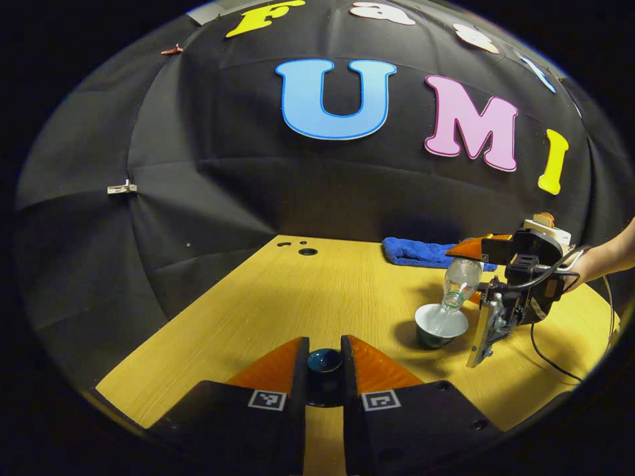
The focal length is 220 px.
**Question:** whats closer to the camera pixel (379, 89) or pixel (321, 389)
**Answer:** pixel (321, 389)

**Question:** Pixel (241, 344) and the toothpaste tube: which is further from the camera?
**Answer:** no toothpaste tube in this image

**Question:** Where along the depth axis is pixel (430, 379), counting from the camera?
**Answer:** 17.2 centimetres

**Question:** Find a wooden table. Give the pixel, then the depth in centimeters.
**Answer:** (294, 303), 35.6 centimetres

